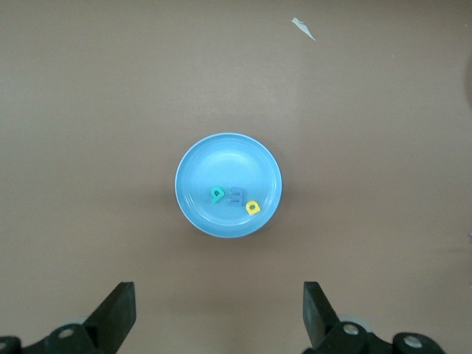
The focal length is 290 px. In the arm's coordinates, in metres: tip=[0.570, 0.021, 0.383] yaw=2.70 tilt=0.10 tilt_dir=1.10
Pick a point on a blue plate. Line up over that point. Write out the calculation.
Blue plate: pixel (228, 178)
Spot straight below the gripper: (233, 175)
Gap right in the image ≈ -0.009 m
Gap up in the image ≈ -0.007 m
Image right, in the arm's axes = (cos(yaw), sin(yaw)) = (cos(2.70), sin(2.70)) = (-0.904, 0.427)
Image up, in the arm's axes = (-sin(yaw), cos(yaw)) = (-0.427, -0.904)
Move = gap right × image right + gap up × image up = -0.009 × (-0.904, 0.427) + (-0.007) × (-0.427, -0.904) = (0.011, 0.002) m
Goal = tip + move = (0.570, 0.021) + (0.011, 0.002) = (0.581, 0.023) m
Length of the move = √(0.011² + 0.002²) = 0.011 m
Lined up to begin with (within 0.02 m)? 0.011 < 0.02, so yes
